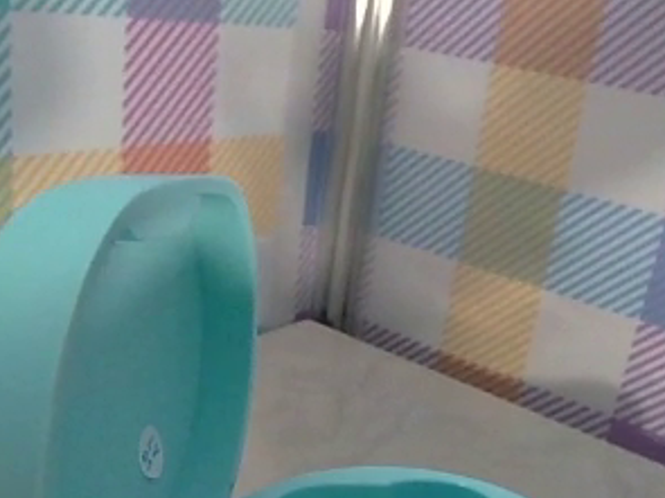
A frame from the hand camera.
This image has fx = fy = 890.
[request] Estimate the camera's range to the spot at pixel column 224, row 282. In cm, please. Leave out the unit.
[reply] 10.1
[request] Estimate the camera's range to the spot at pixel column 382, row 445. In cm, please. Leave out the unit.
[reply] 61.3
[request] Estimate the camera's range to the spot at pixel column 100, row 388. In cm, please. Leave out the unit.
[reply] 7.7
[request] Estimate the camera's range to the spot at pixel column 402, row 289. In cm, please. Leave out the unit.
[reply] 85.3
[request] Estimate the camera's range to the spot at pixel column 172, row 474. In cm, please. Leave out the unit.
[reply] 9.4
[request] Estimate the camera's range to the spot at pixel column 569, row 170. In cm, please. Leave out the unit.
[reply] 73.4
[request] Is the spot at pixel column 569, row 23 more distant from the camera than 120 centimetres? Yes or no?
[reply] no
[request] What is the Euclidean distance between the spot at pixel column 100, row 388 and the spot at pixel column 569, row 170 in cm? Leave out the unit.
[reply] 69.6
